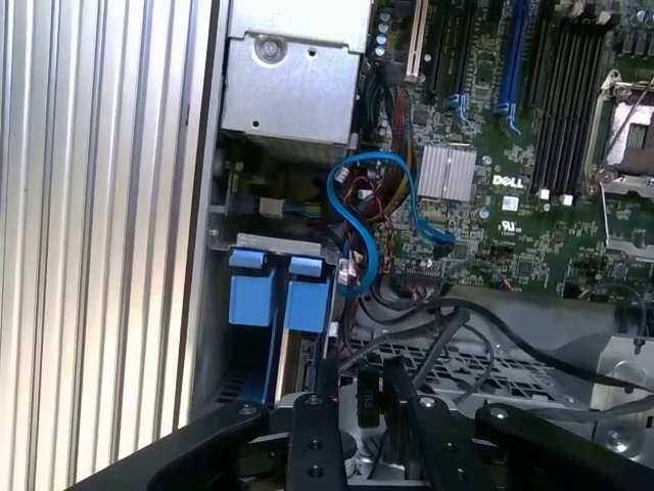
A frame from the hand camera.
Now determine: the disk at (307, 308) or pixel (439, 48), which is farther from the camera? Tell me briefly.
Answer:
Probably pixel (439, 48).
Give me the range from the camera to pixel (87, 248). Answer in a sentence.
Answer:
The depth is 14.2 inches.
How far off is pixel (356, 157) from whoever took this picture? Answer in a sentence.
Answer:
That's 9.3 inches.
